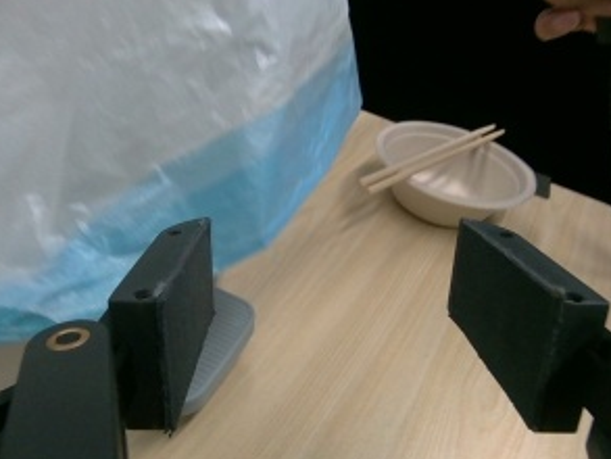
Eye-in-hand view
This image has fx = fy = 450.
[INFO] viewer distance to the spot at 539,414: 3 inches
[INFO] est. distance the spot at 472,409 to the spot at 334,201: 8 inches
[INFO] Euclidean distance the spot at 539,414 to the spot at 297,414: 7 inches
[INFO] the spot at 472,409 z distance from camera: 10 inches
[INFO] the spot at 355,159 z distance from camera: 17 inches
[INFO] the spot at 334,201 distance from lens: 15 inches
